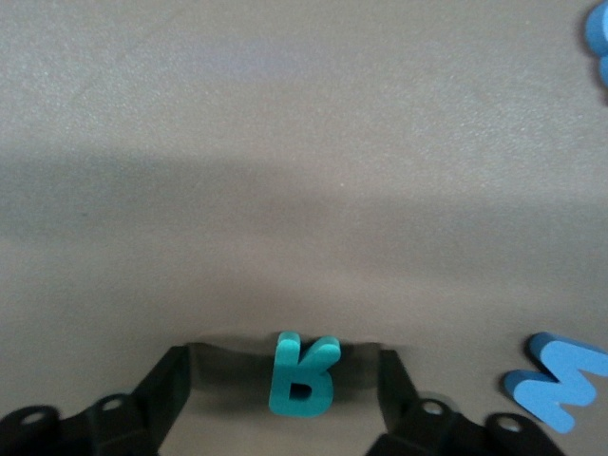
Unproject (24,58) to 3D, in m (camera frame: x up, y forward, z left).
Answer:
(0.060, 0.127, 0.098)

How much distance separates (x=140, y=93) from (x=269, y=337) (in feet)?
0.34

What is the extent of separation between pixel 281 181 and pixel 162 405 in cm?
8.8

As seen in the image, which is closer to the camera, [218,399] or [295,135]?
[295,135]

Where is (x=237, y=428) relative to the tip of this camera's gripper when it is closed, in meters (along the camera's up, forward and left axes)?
(-0.022, -0.009, 0.019)

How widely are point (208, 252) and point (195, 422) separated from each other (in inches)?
2.95

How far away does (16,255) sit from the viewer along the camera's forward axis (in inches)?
5.51

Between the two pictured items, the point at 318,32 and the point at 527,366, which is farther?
the point at 527,366

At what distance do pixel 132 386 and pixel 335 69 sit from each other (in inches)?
5.82

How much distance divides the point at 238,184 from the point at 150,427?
0.09 meters

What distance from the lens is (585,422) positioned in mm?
157

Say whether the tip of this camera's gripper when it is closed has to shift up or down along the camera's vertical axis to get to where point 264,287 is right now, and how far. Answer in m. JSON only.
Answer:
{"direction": "up", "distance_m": 0.041}

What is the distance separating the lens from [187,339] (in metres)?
0.15

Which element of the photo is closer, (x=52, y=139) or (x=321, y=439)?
(x=52, y=139)

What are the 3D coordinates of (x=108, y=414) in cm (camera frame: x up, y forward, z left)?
(-5.2, 10.3, 5.6)

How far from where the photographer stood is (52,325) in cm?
14.6

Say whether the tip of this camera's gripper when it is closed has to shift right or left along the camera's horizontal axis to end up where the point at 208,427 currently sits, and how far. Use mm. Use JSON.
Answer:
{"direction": "left", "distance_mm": 32}

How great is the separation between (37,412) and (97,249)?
0.06 metres

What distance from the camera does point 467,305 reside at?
0.479ft

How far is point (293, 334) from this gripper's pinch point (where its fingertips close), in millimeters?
29

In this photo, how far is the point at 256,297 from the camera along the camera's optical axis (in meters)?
0.14

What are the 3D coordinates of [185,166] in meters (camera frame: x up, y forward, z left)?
(0.024, 0.134, 0.044)

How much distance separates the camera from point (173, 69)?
0.13 meters

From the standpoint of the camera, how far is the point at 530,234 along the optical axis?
141 millimetres

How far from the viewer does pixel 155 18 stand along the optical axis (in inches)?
4.90
